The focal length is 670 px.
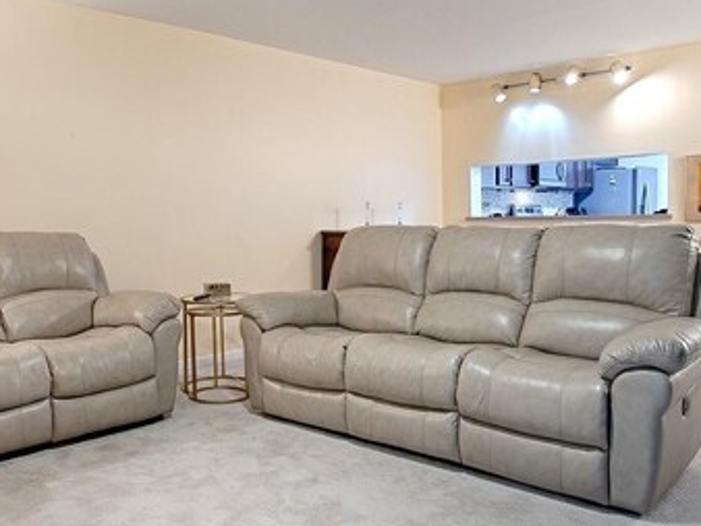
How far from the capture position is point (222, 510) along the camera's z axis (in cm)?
257

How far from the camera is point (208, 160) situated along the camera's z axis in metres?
5.10

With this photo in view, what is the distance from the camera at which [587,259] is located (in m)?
3.40

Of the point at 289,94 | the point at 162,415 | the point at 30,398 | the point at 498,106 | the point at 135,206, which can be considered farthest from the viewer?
the point at 498,106

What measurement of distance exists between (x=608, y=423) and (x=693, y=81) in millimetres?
4517

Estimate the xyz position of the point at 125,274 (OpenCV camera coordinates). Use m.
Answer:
(-1.62, 0.08, 4.61)

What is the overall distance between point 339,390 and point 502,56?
406 cm

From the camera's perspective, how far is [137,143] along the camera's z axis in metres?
4.65

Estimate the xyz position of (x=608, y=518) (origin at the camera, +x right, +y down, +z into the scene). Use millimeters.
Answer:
(943, 951, 2621)

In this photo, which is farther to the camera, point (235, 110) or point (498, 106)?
point (498, 106)

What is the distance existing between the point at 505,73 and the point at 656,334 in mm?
4947

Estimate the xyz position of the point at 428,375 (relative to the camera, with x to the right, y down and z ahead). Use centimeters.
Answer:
(34, 51, 310)

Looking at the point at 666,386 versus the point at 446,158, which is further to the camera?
the point at 446,158

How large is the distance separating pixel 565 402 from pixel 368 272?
1685 mm

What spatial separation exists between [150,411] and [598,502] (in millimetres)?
2224

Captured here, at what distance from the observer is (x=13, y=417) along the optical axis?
3001 millimetres

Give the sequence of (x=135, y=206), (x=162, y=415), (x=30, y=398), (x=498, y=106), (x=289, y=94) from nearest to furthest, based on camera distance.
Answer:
(x=30, y=398), (x=162, y=415), (x=135, y=206), (x=289, y=94), (x=498, y=106)

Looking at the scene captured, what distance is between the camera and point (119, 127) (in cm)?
454

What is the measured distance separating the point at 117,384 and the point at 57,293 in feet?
2.49

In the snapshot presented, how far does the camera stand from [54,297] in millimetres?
3687

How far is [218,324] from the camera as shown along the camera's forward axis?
475cm

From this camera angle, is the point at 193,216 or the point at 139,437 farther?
the point at 193,216

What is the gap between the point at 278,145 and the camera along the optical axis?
18.6 ft
